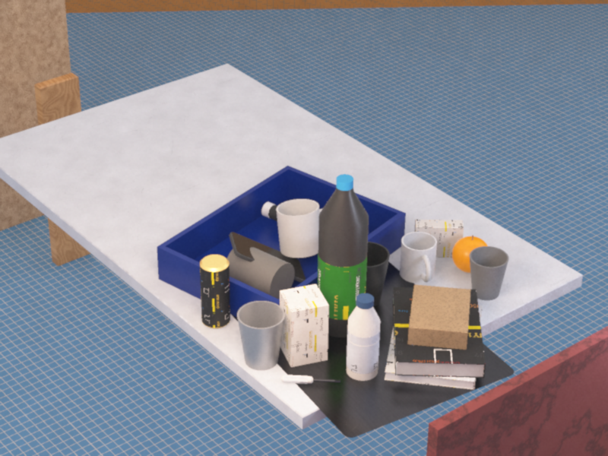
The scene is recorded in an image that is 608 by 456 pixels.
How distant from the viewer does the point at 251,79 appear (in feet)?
11.428

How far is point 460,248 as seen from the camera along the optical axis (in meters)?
2.751

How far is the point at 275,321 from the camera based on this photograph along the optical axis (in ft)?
8.285

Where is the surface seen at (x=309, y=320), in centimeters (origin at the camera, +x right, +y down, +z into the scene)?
(1.0, 16.1, 248.3)

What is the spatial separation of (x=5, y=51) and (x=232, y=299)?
78.01 inches

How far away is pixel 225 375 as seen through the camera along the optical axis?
400.0 cm

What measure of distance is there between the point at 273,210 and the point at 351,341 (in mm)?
504

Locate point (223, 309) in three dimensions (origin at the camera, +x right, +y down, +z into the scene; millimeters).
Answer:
(-148, 149, 2598)

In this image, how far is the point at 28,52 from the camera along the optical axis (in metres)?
4.387

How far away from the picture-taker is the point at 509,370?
2.525 metres

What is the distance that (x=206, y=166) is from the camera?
10.240 feet

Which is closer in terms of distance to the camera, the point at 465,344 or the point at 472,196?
the point at 465,344

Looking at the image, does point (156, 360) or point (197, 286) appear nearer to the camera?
point (197, 286)

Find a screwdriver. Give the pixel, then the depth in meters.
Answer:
(305,379), 2.480 meters

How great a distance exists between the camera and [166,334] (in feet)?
13.655

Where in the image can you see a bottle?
(342,254)

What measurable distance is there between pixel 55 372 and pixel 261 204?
1.316 metres

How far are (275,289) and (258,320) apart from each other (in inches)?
5.74

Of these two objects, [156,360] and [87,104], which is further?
[87,104]
